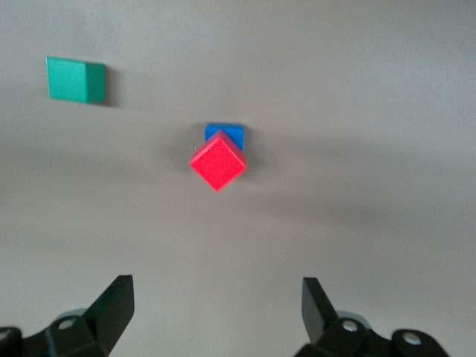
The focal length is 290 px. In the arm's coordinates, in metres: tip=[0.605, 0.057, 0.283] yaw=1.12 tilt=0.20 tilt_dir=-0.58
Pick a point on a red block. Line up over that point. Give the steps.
Red block: pixel (219, 160)
Where the gripper would land: (233, 179)
Offset right in the picture ≈ -0.016 m
Offset up in the picture ≈ 0.024 m
Picture right, in the arm's axes = (cos(yaw), sin(yaw)) = (cos(1.12), sin(1.12)) = (0.436, 0.900)
Picture up, in the arm's axes = (-sin(yaw), cos(yaw)) = (-0.900, 0.436)
Move = offset right × picture right + offset up × picture up = -0.016 × (0.436, 0.900) + 0.024 × (-0.900, 0.436) = (-0.029, -0.004) m
Goal = tip + move = (0.605, 0.057) + (-0.029, -0.004) = (0.576, 0.053) m
Length of the move = √((-0.029)² + (-0.004)²) = 0.029 m
Lined up before moving (within 0.02 m)? 0.029 ≥ 0.02, so no
